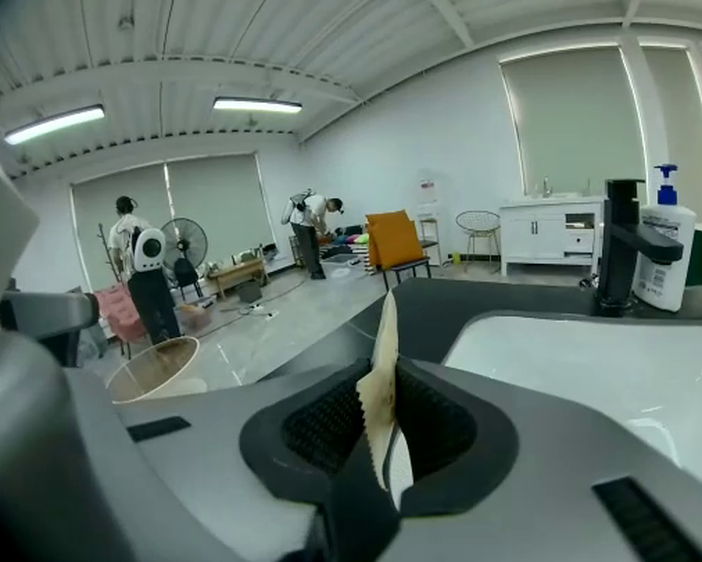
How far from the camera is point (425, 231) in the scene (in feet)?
8.524

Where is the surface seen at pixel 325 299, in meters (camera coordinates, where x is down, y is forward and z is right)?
(0.227, 2.635, -0.320)

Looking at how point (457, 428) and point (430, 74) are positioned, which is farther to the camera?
point (430, 74)

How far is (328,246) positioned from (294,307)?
66.44 inches

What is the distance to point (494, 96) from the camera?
1.577 metres

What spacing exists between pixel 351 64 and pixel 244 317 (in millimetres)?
3607

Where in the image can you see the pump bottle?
[665, 287]

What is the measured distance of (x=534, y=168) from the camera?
165.9 centimetres

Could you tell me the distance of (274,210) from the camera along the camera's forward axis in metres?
4.236

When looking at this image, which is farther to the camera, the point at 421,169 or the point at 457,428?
the point at 421,169

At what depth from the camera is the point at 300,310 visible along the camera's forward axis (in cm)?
245.5

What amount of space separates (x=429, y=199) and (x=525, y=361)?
2767 mm

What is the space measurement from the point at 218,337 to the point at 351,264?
6.490 feet

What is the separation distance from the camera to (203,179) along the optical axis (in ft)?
10.790

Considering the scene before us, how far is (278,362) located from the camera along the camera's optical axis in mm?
1598

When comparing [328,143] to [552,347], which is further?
[328,143]

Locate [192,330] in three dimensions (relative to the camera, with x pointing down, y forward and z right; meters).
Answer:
(0.663, 2.397, -2.021)

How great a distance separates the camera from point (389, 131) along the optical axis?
276.2 cm
